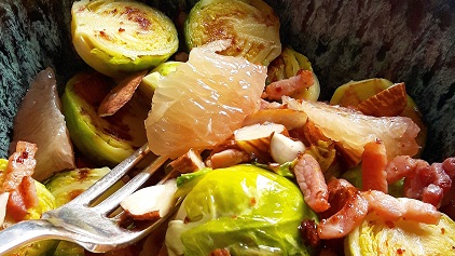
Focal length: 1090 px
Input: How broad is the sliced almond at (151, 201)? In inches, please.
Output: about 0.4 inches
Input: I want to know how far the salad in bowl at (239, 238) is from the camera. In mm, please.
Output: about 275 millimetres
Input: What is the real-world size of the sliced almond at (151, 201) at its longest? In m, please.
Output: about 0.014 metres
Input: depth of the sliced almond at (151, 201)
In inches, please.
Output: about 11.4 inches
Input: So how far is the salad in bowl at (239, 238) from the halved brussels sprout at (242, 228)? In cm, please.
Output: about 0.3 centimetres
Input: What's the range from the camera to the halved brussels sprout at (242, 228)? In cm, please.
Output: about 27.3 centimetres
